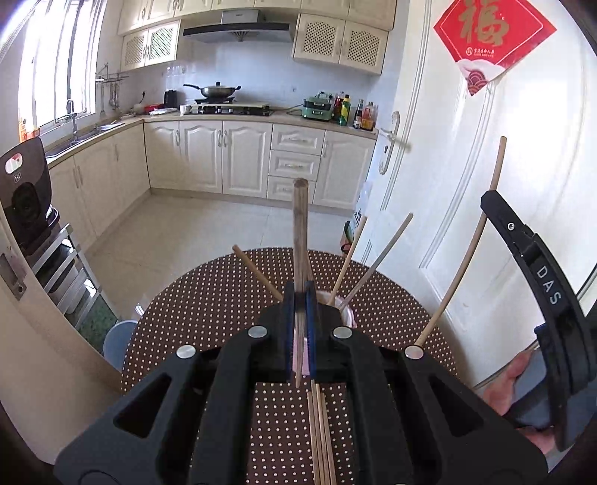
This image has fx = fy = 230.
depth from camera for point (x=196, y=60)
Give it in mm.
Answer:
1648 millimeters
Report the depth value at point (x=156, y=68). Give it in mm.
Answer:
1623 millimeters
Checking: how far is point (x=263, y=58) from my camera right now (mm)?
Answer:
1695 millimeters
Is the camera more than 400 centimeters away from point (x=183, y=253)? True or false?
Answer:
false
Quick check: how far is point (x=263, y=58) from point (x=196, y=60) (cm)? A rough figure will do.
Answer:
70 centimeters
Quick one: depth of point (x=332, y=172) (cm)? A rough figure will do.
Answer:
190 centimeters
